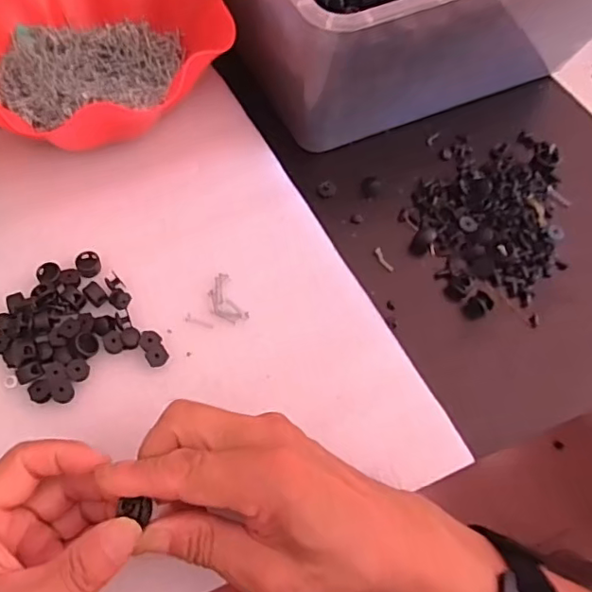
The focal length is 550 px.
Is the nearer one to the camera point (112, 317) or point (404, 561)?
point (404, 561)

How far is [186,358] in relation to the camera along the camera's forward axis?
34.6 centimetres

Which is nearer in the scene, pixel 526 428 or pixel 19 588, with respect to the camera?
pixel 19 588

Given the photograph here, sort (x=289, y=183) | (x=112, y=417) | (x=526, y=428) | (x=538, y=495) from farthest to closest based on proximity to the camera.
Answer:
1. (x=538, y=495)
2. (x=289, y=183)
3. (x=526, y=428)
4. (x=112, y=417)

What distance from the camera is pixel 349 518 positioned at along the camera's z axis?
252 millimetres

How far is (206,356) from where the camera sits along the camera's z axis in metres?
0.35

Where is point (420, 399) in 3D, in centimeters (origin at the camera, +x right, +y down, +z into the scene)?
(6.7, 6.0, 35.1)

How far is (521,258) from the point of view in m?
0.42

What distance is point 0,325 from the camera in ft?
1.09

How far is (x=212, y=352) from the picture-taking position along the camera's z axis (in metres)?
0.35

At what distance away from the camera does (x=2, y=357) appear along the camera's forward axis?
0.33m

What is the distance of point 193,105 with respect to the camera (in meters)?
0.43

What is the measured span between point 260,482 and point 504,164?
331 millimetres

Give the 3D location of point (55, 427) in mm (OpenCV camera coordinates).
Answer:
(-147, 80, 313)

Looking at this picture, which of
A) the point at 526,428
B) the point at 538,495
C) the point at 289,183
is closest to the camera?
the point at 526,428

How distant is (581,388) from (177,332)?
0.25 m

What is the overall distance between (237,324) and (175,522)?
139 millimetres

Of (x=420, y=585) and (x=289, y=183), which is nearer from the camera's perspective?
(x=420, y=585)

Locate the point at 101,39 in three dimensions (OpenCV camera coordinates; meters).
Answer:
(-0.168, -0.221, 0.438)

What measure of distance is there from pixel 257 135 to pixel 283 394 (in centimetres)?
20.5

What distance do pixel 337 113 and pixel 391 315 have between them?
148 millimetres

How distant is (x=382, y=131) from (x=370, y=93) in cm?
6.4

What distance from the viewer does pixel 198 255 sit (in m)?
0.38
